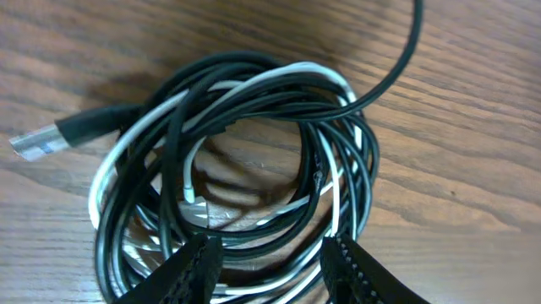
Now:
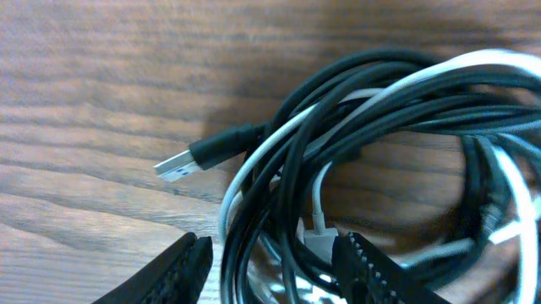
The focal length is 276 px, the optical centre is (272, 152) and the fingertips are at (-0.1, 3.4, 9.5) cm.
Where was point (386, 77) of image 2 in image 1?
[245, 71]
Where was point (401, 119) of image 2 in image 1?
[254, 107]
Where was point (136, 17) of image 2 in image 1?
out of view
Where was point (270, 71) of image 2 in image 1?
[149, 33]
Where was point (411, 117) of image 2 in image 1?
[261, 106]
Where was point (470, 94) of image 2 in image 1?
[300, 90]
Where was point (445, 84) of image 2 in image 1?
[283, 83]
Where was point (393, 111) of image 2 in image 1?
[249, 99]
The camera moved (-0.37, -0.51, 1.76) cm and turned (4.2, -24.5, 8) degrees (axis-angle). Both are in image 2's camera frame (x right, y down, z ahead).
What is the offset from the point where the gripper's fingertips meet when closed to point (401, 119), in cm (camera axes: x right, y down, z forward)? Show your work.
In image 1: (254, 107)
Lens distortion: small
Corrected for the turn = (254, 107) rotated by (-4.2, 24.5, -8) degrees = (371, 120)
Parallax in x = 371 - 401 = -30 px
Pixels from centre = 371 - 272 = 99 px
Depth = (focal length × move right - pixels from centre × move ahead) / parallax = (276 × (-0.37) - 99 × 1.76) / (-30) = (-102.12 - 174.24) / (-30) = -276.36 / (-30) = 9.2 cm
Right of the camera = (x - centre x) × depth / focal length = (401 - 272) × 9.2 / 276 = 4.3 cm
Down from the camera = (y - centre y) × depth / focal length = (119 - 152) × 9.2 / 276 = -1.1 cm
Offset = (right, down, depth) - fingertips = (4.3, -1.1, 9.2) - (-0.1, 3.4, 9.5) = (4.4, -4.5, -0.3) cm
Between the fingers? no
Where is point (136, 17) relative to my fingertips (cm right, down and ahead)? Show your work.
In image 1: out of view, so can't triangulate
Depth by eye ≈ 12.0 cm
Right of the camera ≈ -6.0 cm
Down from the camera ≈ -6.0 cm
Offset = (right, down, depth) - fingertips = (-6.0, -6.0, 12.0) - (-0.1, 3.4, 9.5) = (-5.9, -9.4, 2.5) cm
Between the fingers? no
